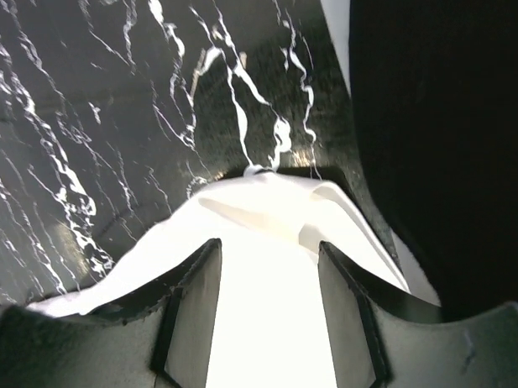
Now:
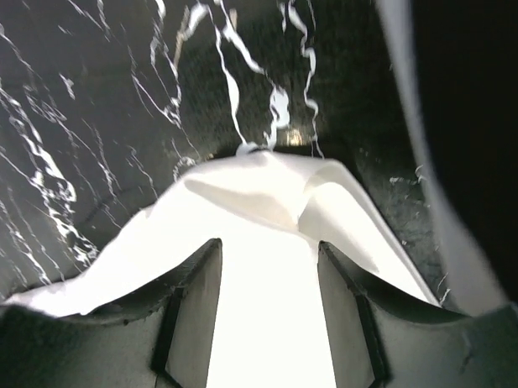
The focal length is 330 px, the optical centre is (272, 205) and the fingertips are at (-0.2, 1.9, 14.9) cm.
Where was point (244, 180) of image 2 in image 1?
[251, 198]
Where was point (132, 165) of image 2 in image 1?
[149, 182]
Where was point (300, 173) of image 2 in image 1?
[300, 191]
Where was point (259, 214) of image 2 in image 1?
[262, 227]
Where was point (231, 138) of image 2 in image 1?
[239, 161]
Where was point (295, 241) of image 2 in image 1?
[296, 251]
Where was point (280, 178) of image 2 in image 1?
[283, 195]
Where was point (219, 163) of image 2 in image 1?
[228, 182]
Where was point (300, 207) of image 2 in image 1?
[300, 221]
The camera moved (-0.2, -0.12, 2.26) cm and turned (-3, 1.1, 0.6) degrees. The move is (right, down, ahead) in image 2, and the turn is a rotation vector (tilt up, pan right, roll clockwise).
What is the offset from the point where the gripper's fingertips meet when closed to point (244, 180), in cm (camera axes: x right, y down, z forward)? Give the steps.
Match in image 1: (251, 198)
Lens distortion: small
With the camera's turn undone = (251, 198) rotated by (3, -1.1, -0.6) degrees = (244, 181)
Parallax in y = 181 - 180 = 1 px, too small to triangulate
Depth by eye: about 19.1 cm
Right of the camera = (x - centre x) * depth / focal length = (244 - 272) * 19.1 / 330 = -1.6 cm
Down from the camera = (y - centre y) * depth / focal length = (180 - 205) * 19.1 / 330 = -1.4 cm
Offset = (right, down, depth) - fingertips = (-1.6, -1.4, 19.1) - (-0.2, 1.9, 14.9) = (-1.4, -3.3, 4.2) cm
Would the fingertips close on that exact spot? no
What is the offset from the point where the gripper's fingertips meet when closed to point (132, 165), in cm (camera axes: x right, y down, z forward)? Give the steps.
Match in image 1: (149, 182)
Lens distortion: small
With the camera's turn undone = (149, 182) rotated by (3, -1.1, -0.6) degrees = (141, 166)
Parallax in x = 141 - 132 = 9 px, too small to triangulate
Depth by eye: about 24.0 cm
Right of the camera = (x - centre x) * depth / focal length = (132 - 272) * 24.0 / 330 = -10.2 cm
Down from the camera = (y - centre y) * depth / focal length = (165 - 205) * 24.0 / 330 = -2.9 cm
Offset = (right, down, depth) - fingertips = (-10.2, -2.9, 24.0) - (-0.2, 1.9, 14.9) = (-10.0, -4.8, 9.1) cm
Would the fingertips close on that exact spot? no
